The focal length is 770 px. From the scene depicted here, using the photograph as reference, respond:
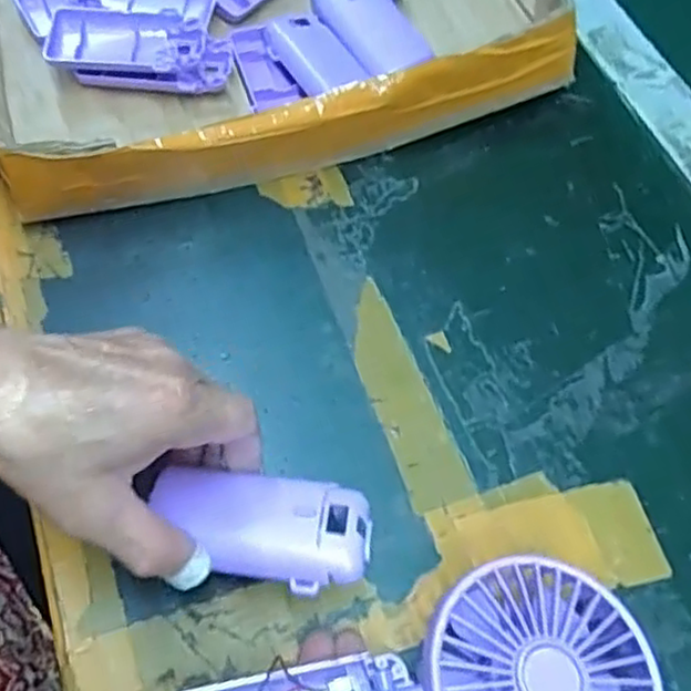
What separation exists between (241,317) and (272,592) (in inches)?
5.35

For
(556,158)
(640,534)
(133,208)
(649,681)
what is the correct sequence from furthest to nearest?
(556,158) > (133,208) > (640,534) > (649,681)

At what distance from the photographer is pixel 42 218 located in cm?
40.9

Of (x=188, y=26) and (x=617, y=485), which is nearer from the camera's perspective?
(x=617, y=485)

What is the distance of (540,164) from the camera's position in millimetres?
467

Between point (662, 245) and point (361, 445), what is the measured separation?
211mm

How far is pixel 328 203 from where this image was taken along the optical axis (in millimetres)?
442

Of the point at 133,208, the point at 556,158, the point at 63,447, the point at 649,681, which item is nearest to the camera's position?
the point at 63,447

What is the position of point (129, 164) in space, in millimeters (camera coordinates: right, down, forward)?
(-113, -95, 381)

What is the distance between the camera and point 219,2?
476mm

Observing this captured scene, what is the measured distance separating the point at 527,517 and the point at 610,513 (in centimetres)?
3.9

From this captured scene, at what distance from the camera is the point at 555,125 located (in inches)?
18.94

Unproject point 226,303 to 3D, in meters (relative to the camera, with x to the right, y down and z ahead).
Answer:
(-0.065, -0.024, 0.408)

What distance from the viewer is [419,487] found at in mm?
383

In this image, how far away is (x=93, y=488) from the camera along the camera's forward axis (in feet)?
0.91

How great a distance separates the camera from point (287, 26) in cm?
46.3

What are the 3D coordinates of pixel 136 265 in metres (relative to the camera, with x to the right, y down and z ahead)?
(-0.117, -0.045, 0.412)

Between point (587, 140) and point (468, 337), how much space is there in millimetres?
161

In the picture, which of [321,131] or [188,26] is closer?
[321,131]

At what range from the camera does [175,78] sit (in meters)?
0.45

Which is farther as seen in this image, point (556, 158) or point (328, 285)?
point (556, 158)

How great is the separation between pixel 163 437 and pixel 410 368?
0.523 feet

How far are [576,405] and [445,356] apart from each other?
0.07 metres
